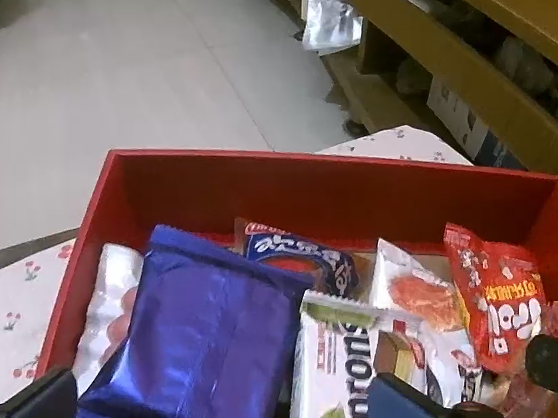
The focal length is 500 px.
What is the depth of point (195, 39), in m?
1.13
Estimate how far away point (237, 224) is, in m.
0.29
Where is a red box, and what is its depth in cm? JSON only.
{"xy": [335, 201], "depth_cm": 28.6}
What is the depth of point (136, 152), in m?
0.27
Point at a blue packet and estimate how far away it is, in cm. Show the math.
Location: (191, 384)
Endpoints: (129, 330), (281, 384)
Size in pixels = √((281 - 129)² + (384 - 330)²) = 161 px
Physical size ≈ 6.3 cm
Depth = focal length × physical size / size in pixels = 500 × 6.3 / 161 = 19.6 cm
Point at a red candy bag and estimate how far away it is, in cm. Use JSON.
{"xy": [498, 279], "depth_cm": 25.5}
